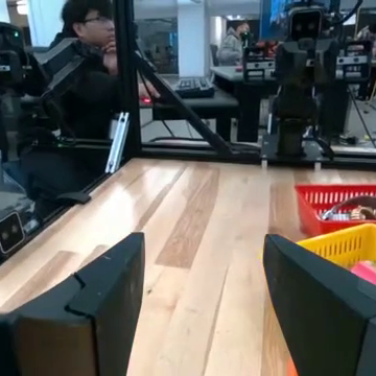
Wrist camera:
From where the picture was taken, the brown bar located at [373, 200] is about 17.6 in away.
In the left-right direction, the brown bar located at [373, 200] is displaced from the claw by 10.0 in right.
